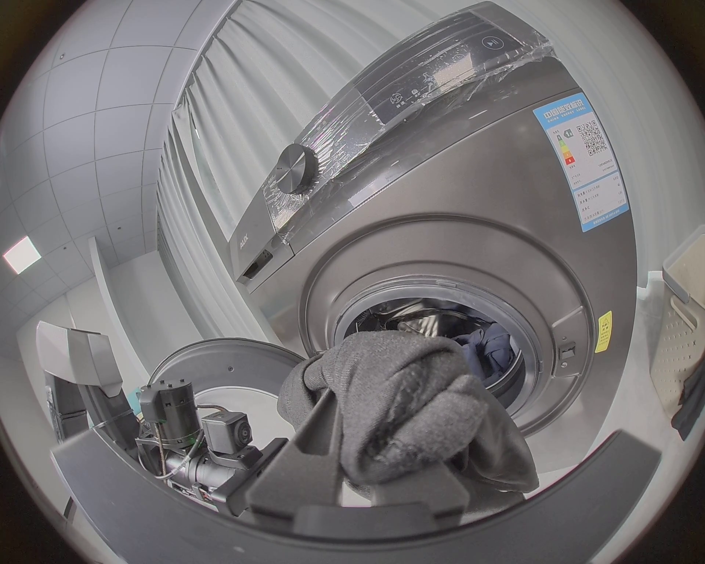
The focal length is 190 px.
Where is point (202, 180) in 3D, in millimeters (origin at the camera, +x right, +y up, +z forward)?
(-1028, 695, 1001)

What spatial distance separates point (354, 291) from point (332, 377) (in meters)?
0.190

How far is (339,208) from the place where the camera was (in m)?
0.199

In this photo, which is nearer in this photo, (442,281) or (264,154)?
(442,281)

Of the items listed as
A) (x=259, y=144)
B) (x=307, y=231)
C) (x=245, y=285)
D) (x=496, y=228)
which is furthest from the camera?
(x=259, y=144)

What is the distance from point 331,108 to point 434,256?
0.192 meters

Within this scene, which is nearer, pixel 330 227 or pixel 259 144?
pixel 330 227

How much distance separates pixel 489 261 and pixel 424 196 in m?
0.088

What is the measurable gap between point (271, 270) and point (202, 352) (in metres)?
0.194

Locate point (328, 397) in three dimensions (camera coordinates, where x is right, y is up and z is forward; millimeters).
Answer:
(-9, -45, 67)

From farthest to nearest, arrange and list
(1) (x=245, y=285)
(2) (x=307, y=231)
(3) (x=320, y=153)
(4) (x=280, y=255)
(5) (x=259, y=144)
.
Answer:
(5) (x=259, y=144) > (1) (x=245, y=285) > (4) (x=280, y=255) > (2) (x=307, y=231) > (3) (x=320, y=153)

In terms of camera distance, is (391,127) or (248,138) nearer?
(391,127)

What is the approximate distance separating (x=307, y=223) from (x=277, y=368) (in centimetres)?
25.4

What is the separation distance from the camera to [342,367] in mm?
65

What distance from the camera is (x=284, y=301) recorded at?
0.330 metres

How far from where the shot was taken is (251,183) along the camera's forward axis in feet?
2.899

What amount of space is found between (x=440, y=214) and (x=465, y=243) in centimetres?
3.7

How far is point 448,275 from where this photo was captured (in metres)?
0.186

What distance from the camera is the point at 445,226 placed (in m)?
0.164

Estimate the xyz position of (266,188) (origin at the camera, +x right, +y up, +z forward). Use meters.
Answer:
(-0.125, 0.135, 0.246)

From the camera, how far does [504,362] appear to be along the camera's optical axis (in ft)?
1.219

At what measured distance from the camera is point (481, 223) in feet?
0.473

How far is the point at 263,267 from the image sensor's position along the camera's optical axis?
0.316 metres
